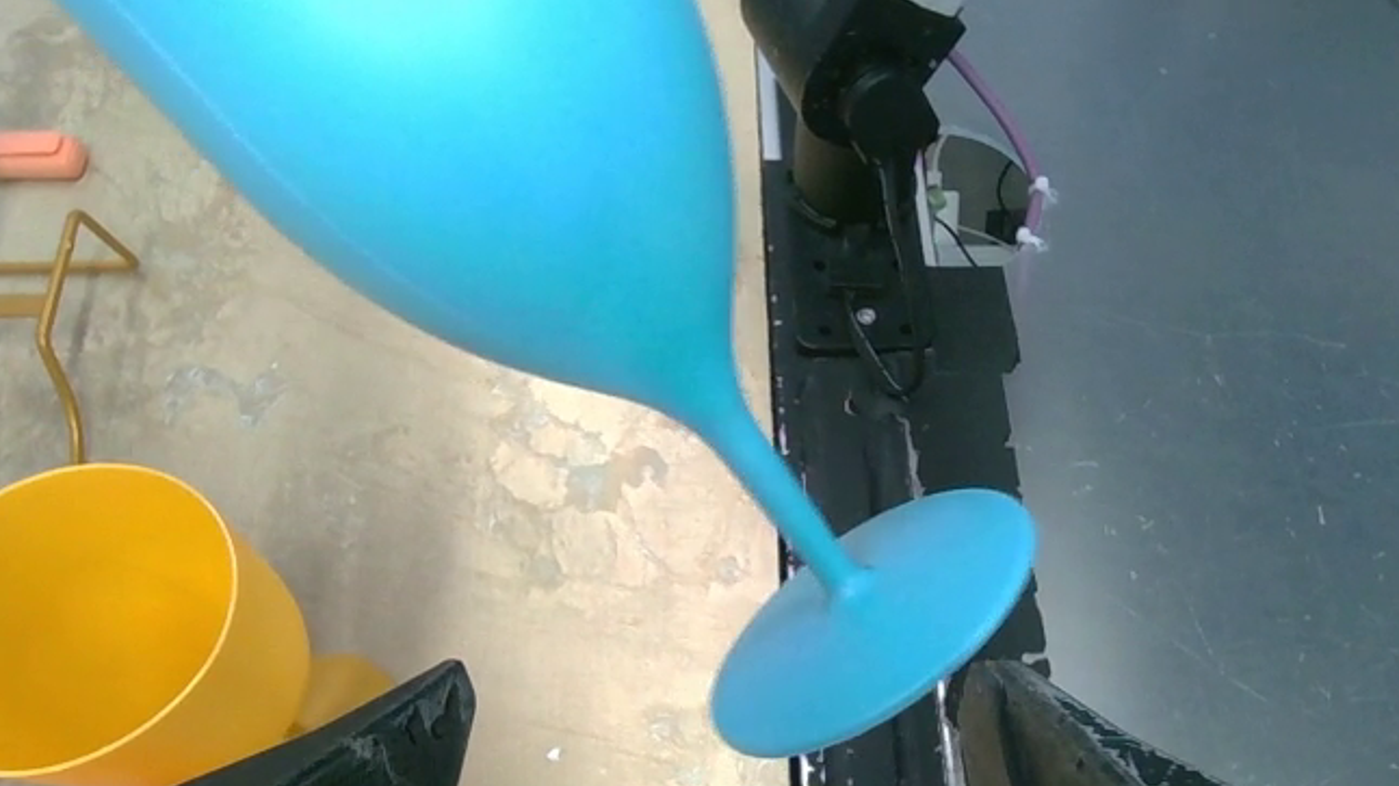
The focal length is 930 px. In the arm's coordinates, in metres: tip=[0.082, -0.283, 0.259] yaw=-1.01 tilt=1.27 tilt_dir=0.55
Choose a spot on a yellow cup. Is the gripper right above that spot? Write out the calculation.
Yellow cup: at (92, 657)
Going straight down, the gripper lands at: (737, 723)
Error right in the picture ≈ -0.198 m
Error up in the picture ≈ 0.043 m
Picture right, in the arm's axes = (cos(yaw), sin(yaw)) = (cos(-1.01), sin(-1.01)) = (0.532, -0.847)
Picture up, in the arm's axes = (-sin(yaw), cos(yaw)) = (0.847, 0.532)
Move = error right × picture right + error up × picture up = -0.198 × (0.532, -0.847) + 0.043 × (0.847, 0.532) = (-0.069, 0.191) m
New position = tip + move = (0.082, -0.283) + (-0.069, 0.191) = (0.013, -0.092) m
Distance to move = √((-0.069)² + 0.191²) = 0.203 m
Lined up (within 0.02 m)? 0.203 ≥ 0.02, so no
